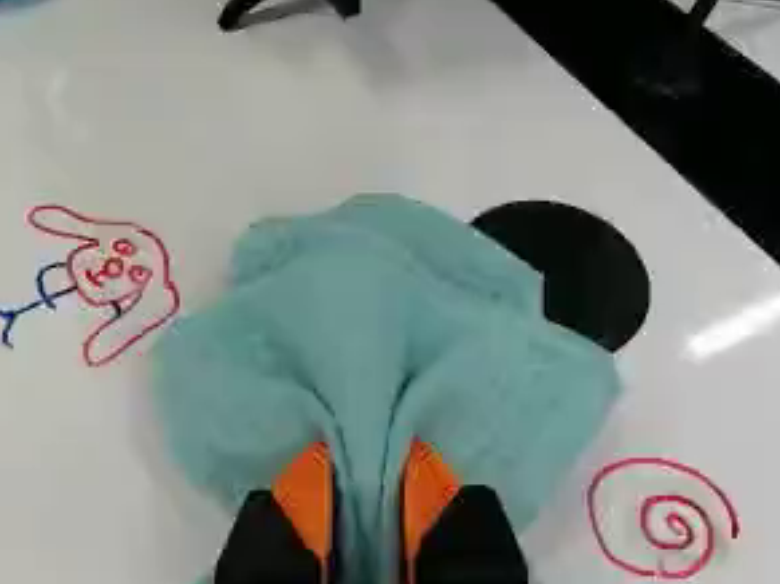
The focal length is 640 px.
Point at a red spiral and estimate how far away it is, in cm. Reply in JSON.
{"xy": [676, 545], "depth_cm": 22.8}
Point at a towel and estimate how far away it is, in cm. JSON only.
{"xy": [384, 330], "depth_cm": 19.7}
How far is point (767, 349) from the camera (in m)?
0.268
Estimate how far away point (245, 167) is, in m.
0.322
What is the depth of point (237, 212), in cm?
30.8
